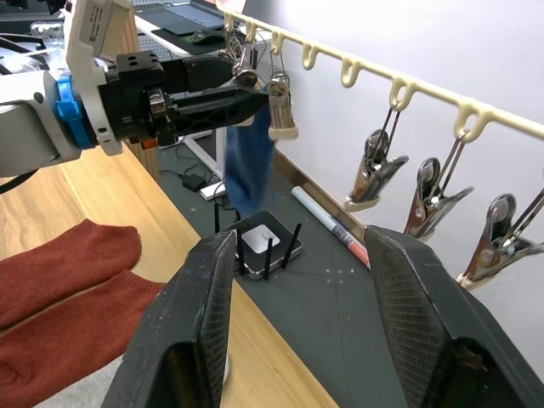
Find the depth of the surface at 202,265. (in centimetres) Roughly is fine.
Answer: 8 centimetres
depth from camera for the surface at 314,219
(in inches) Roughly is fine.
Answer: 52 inches
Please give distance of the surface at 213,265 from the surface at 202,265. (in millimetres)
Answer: 3 millimetres
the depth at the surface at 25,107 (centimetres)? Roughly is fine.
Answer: 20 centimetres
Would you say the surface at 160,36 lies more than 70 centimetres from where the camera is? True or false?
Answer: True
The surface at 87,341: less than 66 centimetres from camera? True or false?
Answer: True
